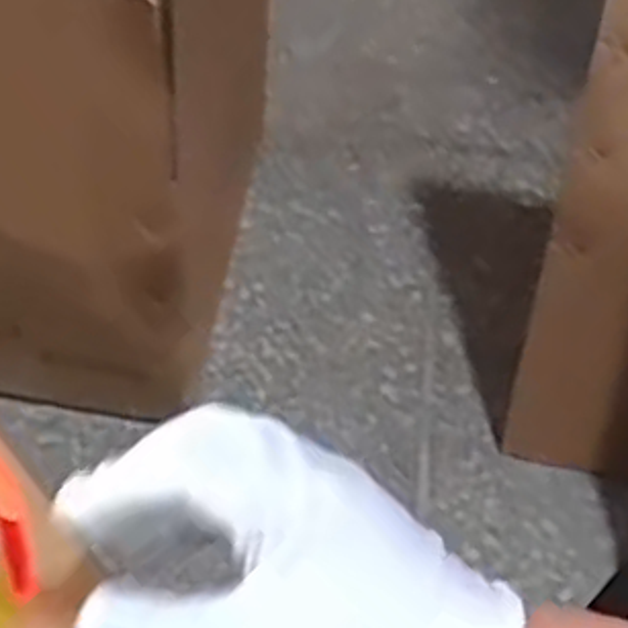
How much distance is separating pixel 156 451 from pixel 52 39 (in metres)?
0.352

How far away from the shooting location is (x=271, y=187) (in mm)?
1154

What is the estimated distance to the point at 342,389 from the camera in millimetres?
1018

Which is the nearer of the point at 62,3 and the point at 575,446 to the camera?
the point at 62,3

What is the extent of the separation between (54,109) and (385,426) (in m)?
0.433

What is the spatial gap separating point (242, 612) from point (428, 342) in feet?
2.343

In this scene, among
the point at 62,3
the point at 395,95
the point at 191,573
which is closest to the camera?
the point at 191,573

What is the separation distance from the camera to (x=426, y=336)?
1.058 metres

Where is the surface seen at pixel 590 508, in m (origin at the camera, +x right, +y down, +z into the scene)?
(0.216, 0.152, 0.964)

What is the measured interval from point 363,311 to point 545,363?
0.193 meters

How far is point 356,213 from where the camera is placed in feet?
3.770

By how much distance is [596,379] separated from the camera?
92.7 centimetres

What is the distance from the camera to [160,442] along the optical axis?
1.226 feet

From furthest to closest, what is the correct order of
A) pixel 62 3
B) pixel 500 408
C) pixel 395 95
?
pixel 395 95
pixel 500 408
pixel 62 3

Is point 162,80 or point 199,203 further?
point 199,203

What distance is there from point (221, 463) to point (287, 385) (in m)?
0.652

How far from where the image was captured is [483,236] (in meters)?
1.136

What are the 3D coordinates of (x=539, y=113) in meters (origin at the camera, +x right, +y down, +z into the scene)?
(0.227, -0.204, 1.214)

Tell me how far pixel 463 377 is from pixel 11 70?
51.3 cm

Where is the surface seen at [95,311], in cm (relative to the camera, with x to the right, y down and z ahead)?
(-16.3, -0.1, 87.2)

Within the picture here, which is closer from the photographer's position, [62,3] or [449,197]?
[62,3]

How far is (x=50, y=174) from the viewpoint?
749mm

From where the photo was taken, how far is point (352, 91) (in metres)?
1.234
